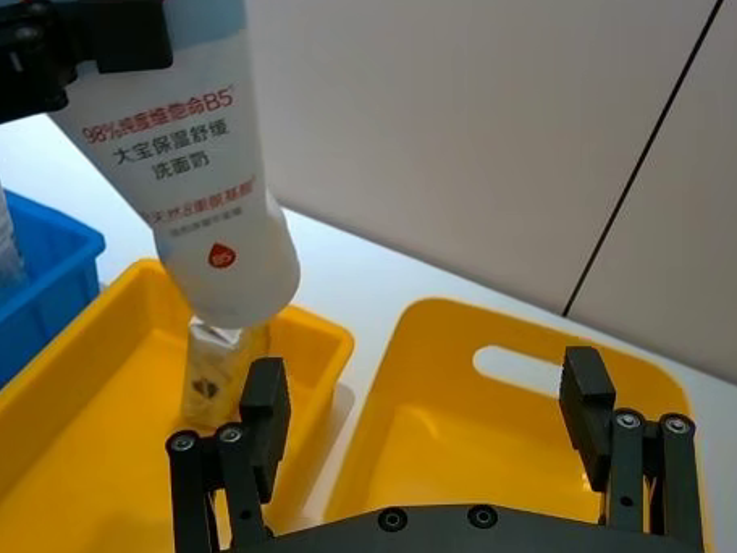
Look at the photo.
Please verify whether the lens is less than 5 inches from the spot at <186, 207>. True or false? False.
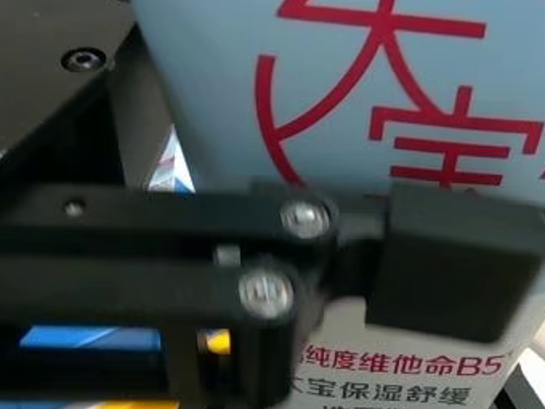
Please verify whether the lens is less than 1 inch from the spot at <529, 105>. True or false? False.
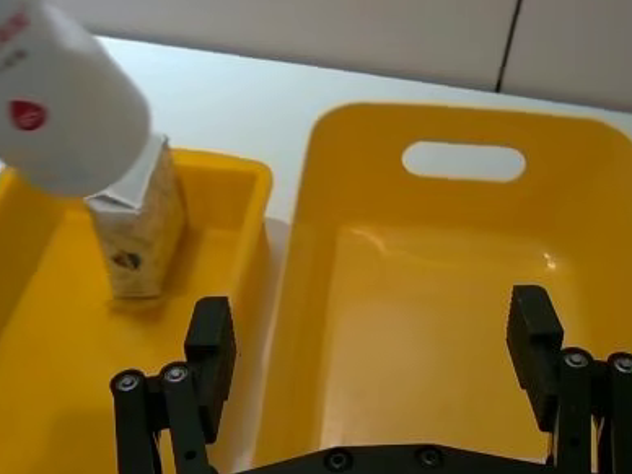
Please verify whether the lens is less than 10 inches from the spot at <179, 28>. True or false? False.
